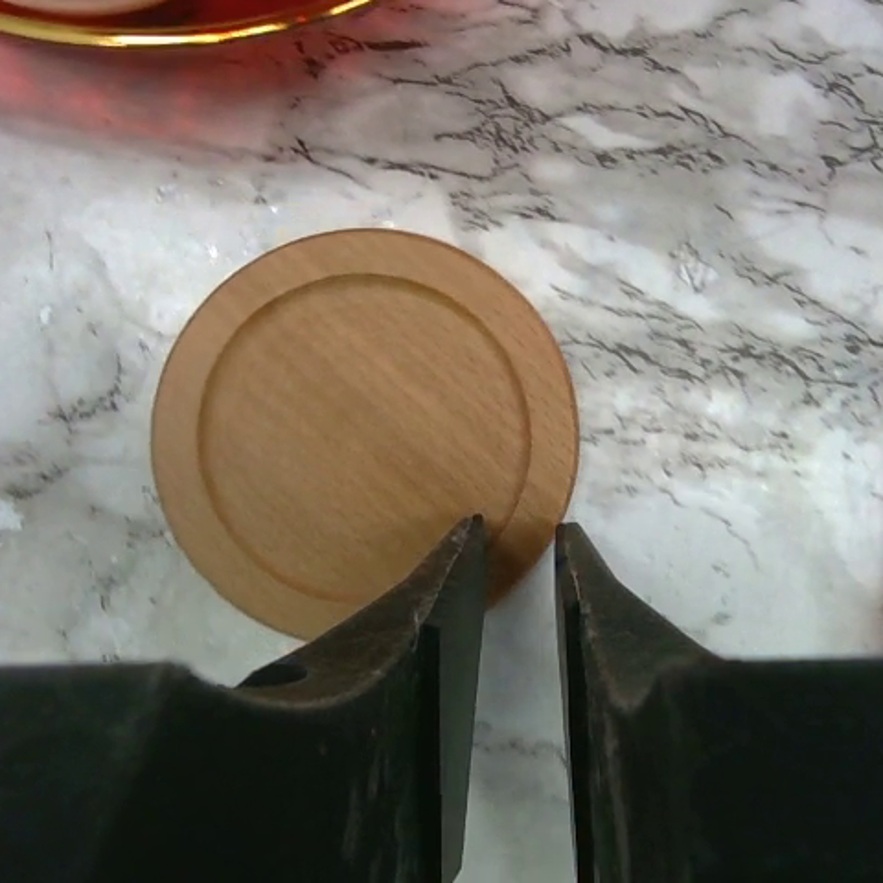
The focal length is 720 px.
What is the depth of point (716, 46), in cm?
16.9
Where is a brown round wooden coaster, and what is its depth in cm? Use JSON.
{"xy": [366, 394], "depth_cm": 15.7}
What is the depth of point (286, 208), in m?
0.159
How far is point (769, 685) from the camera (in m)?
0.036
